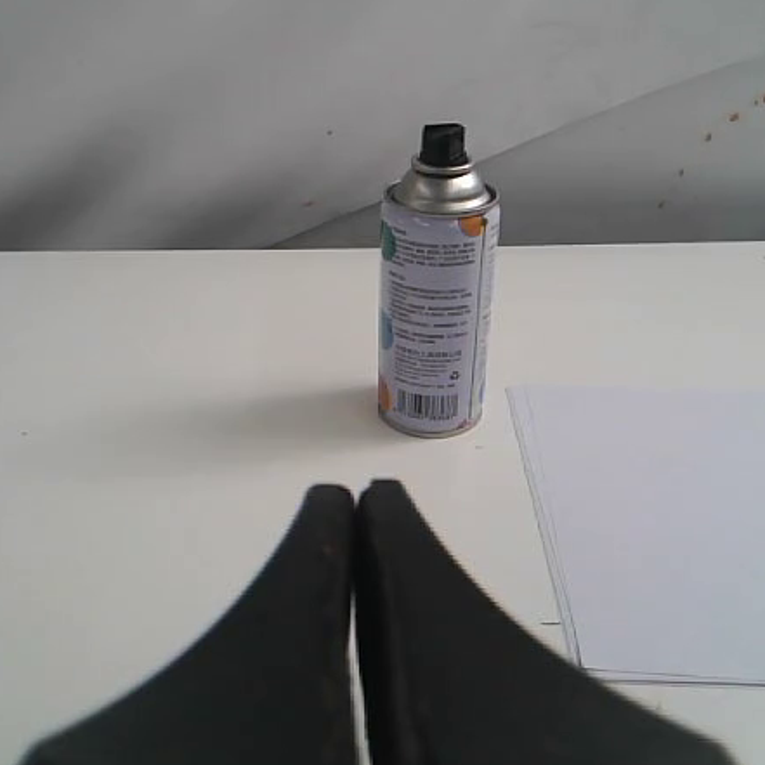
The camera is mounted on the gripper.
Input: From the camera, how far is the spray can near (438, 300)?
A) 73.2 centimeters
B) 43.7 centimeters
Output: B
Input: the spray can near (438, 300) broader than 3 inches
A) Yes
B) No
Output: B
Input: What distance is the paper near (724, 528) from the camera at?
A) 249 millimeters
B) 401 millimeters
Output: B
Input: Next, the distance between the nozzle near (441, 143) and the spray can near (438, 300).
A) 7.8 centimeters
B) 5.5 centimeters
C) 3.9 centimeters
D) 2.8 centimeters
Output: A
